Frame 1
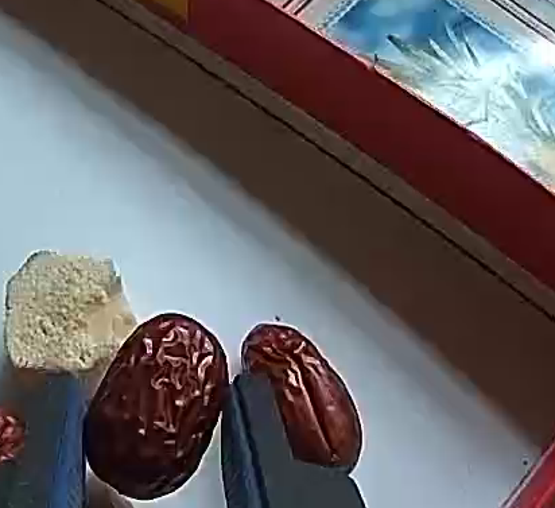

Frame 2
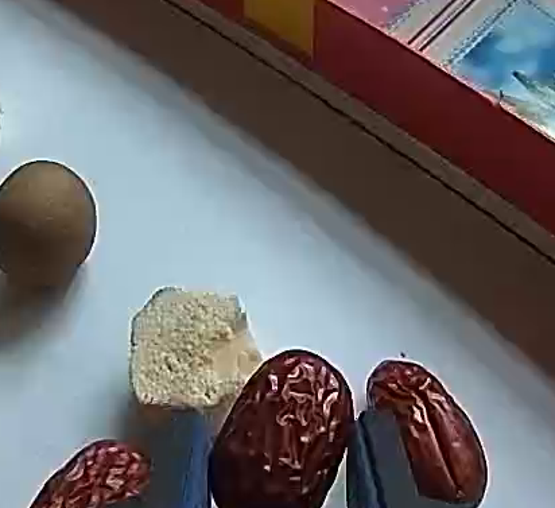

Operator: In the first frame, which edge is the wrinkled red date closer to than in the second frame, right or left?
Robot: left
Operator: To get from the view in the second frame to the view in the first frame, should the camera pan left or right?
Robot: right
